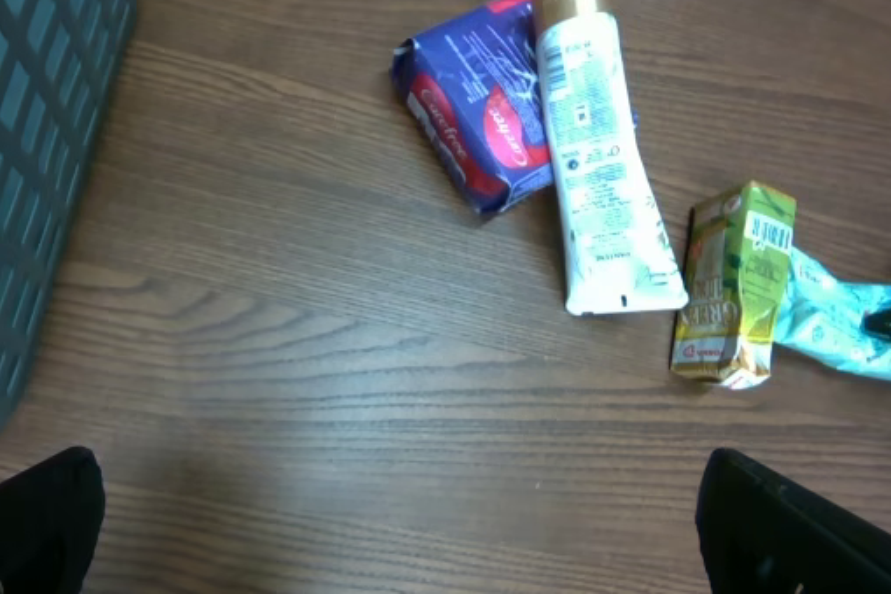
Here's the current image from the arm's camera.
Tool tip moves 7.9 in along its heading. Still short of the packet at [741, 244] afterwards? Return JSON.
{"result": true}

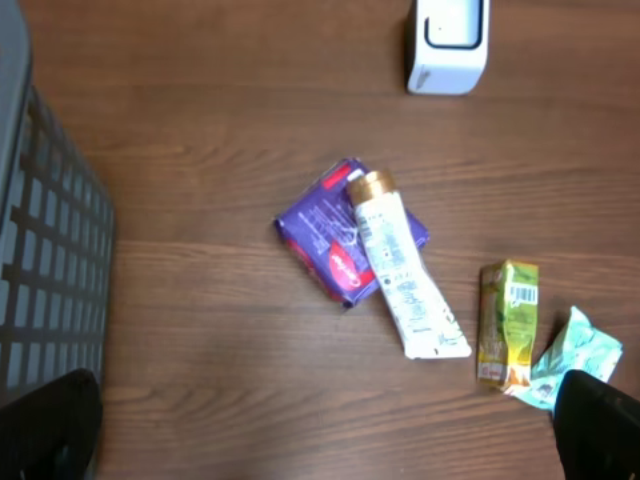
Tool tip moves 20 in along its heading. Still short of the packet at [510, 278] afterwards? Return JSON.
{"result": false}

